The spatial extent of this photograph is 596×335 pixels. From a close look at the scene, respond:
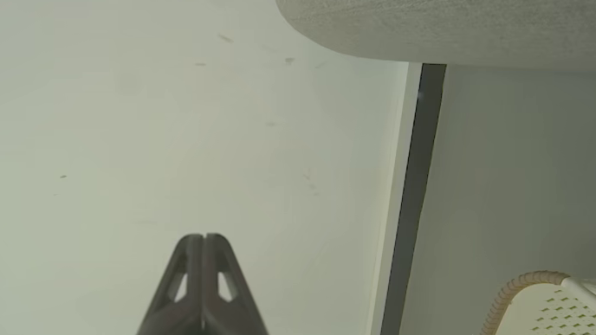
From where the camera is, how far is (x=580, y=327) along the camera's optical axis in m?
0.465

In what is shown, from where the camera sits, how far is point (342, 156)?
71.4cm

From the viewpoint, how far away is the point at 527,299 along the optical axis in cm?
42.7

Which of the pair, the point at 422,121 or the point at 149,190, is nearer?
the point at 149,190

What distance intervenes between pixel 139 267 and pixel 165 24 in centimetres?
37.0

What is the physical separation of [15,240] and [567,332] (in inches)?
28.38

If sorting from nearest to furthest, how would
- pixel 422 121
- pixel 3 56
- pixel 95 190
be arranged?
pixel 3 56 → pixel 95 190 → pixel 422 121

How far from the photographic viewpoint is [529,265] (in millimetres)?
596

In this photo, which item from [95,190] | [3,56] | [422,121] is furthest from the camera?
[422,121]

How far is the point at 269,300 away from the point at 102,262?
0.305 metres

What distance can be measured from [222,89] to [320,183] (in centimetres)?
21.9

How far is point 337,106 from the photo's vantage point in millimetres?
685

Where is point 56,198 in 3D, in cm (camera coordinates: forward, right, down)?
(58.4, -35.9, 4.1)

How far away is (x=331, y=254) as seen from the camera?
0.764m

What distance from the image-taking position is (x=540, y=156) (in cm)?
58.2

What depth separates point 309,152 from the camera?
0.693 m

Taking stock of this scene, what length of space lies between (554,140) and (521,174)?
6.3 centimetres

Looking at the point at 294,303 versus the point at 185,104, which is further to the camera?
the point at 294,303

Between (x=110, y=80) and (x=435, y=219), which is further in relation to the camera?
(x=435, y=219)

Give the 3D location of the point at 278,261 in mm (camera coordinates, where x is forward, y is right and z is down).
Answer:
(737, -34, 164)

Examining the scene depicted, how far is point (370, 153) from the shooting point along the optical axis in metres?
0.729

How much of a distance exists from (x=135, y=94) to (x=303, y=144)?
10.33 inches

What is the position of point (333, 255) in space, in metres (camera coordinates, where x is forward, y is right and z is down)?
(0.767, 0.061, 0.157)
